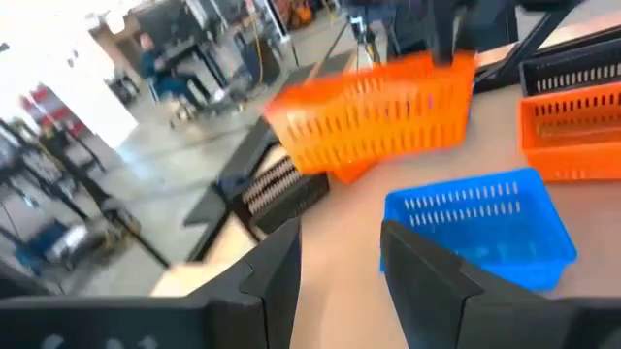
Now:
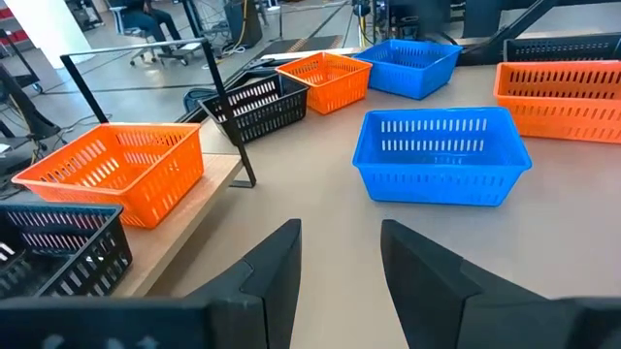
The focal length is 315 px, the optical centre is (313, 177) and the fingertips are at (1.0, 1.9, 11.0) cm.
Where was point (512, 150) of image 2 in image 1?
[553, 231]
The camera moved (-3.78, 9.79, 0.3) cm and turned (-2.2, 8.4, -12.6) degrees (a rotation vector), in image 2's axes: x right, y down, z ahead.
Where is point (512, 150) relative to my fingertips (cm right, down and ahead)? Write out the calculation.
Same point in image 1: (553, 231)
Lens distortion: small
Corrected for the turn = (553, 231) rotated by (2.2, -8.4, 12.6) degrees = (472, 256)
Disparity in y = 256 − 150 = 106 px
Pixels from centre = 256 − 177 = 79 px
Depth = (focal length × move down − pixels from centre × move ahead) / disparity = (315 × 9.79 − 79 × 0.3) / 106 = (3083.85 − 23.7) / 106 = 3060.15 / 106 = 28.9 cm
Right of the camera ≈ 18.5 cm
Down from the camera ≈ -2.5 cm
Offset = (right, down, depth) − fingertips = (18.5, -2.5, 28.9) − (1.0, 1.9, 11.0) = (17.5, -4.4, 17.9) cm
Between the fingers? no
